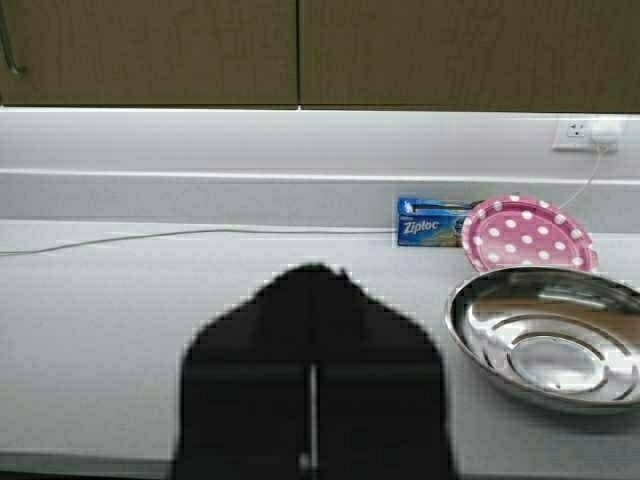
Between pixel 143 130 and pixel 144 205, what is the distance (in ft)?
0.424

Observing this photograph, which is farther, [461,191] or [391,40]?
[461,191]

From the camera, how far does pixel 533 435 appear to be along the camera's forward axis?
68.2 centimetres

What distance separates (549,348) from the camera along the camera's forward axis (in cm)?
80.6

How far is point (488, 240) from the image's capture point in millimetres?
998

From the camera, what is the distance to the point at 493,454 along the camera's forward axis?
66.0 centimetres

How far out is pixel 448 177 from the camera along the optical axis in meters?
1.089

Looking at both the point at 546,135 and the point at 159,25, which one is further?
the point at 546,135

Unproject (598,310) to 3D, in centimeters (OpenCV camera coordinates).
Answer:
(33.9, 6.3, 85.5)

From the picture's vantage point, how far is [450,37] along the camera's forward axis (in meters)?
0.713

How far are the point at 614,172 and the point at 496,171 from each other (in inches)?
7.68

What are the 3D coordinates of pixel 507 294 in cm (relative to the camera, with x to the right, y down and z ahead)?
(22.9, 4.4, 87.4)

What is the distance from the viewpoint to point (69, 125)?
107.8cm

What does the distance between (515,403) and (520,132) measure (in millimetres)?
506

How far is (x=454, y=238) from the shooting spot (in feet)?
3.474

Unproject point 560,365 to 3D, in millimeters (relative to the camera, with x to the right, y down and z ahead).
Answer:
(264, 121, 775)

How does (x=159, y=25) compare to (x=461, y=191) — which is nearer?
(x=159, y=25)

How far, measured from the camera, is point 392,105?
754 millimetres

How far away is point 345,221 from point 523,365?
17.03 inches

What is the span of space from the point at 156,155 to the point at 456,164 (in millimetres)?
487

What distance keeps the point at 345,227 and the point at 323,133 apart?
162 mm
